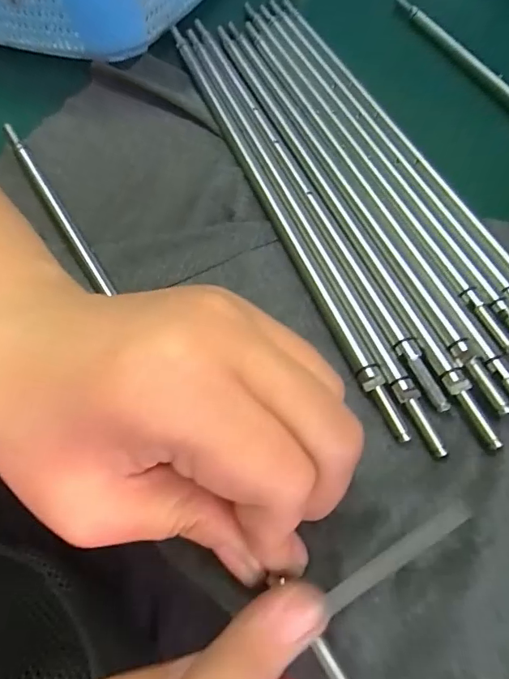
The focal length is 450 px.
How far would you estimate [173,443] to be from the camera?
0.311ft

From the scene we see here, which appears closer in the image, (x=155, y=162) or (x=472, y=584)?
(x=472, y=584)

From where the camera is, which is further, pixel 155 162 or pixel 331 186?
pixel 155 162

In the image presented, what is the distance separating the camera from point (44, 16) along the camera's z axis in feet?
0.827

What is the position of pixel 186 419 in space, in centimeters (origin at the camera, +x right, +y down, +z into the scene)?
(-1.4, 1.6, 9.3)

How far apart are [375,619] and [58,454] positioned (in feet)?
0.306

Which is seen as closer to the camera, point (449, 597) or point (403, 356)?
point (449, 597)

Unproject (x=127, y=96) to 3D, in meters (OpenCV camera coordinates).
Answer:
(-0.072, -0.139, 0.257)

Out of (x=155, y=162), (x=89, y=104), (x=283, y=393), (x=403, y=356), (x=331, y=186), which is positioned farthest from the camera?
(x=89, y=104)

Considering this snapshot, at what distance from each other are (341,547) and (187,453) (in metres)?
0.062

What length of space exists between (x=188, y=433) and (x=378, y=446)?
76 millimetres

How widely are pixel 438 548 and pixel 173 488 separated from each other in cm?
7.4

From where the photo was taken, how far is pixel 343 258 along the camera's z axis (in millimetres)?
178

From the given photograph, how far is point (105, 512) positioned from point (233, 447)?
42 millimetres

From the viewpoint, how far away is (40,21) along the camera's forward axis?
0.845 feet

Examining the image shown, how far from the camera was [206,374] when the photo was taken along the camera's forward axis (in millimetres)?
96

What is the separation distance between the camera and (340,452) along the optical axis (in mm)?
108

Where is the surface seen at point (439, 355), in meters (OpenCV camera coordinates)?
(0.064, 0.005, 0.155)

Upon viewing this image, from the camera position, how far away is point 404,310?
0.539 feet

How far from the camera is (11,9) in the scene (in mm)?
257

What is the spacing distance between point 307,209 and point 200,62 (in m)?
0.135

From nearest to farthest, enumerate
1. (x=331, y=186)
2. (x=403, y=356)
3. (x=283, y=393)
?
1. (x=283, y=393)
2. (x=403, y=356)
3. (x=331, y=186)

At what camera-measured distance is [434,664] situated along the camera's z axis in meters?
0.113
